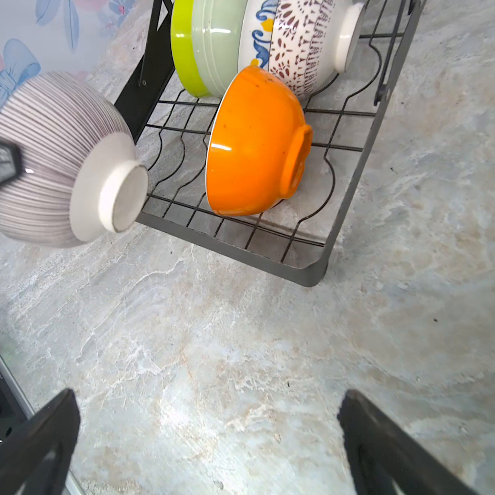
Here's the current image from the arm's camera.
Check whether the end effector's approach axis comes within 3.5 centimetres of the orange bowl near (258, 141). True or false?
False

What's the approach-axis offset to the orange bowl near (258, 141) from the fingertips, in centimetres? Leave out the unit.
15.5

